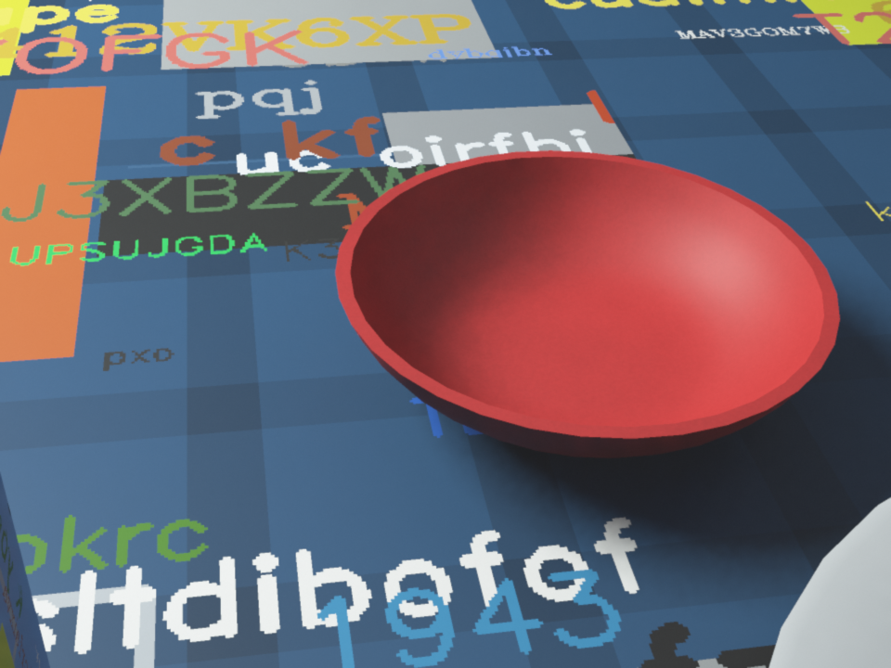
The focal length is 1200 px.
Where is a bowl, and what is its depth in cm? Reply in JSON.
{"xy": [586, 301], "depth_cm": 27.2}
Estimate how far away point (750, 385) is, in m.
0.240
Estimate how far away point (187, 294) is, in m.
0.275
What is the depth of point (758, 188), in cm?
32.4
